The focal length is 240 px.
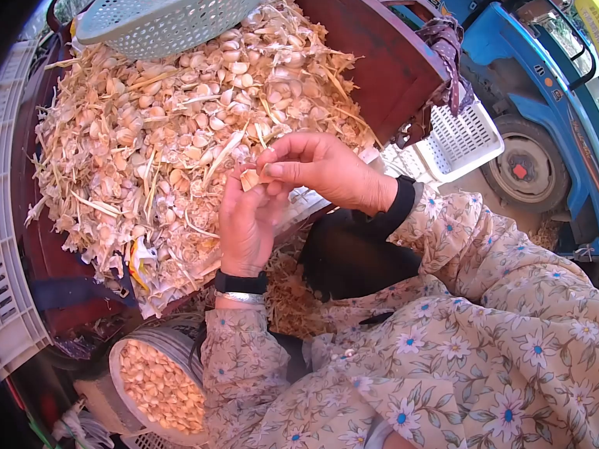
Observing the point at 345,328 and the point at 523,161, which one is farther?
the point at 523,161

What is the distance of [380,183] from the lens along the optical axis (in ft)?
0.75

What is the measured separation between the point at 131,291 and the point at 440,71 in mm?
482

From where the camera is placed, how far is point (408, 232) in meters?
0.23

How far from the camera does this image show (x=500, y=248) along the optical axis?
18.2 centimetres

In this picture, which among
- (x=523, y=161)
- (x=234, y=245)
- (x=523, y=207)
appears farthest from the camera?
(x=523, y=207)

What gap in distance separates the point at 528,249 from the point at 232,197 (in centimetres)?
32.8

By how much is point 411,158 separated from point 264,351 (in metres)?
0.58

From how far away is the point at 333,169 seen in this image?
222 mm

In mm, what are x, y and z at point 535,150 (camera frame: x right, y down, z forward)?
(896, -299, 544)

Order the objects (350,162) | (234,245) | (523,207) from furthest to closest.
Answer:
(523,207)
(234,245)
(350,162)

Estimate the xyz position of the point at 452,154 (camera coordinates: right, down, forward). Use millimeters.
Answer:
(617, -292, 801)

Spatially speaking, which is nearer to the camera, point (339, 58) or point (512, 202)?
point (339, 58)

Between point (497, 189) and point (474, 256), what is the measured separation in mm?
976

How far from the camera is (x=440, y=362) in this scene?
0.14m

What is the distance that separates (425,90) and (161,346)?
597 millimetres

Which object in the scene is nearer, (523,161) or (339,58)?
(339,58)

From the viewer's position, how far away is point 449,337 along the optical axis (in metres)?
0.15

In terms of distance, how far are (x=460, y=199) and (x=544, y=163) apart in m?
0.86

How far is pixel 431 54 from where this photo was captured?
0.577ft

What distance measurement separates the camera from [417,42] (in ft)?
0.58

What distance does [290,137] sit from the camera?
23.5 centimetres

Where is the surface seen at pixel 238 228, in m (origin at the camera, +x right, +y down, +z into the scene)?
(-0.063, 0.004, 0.243)
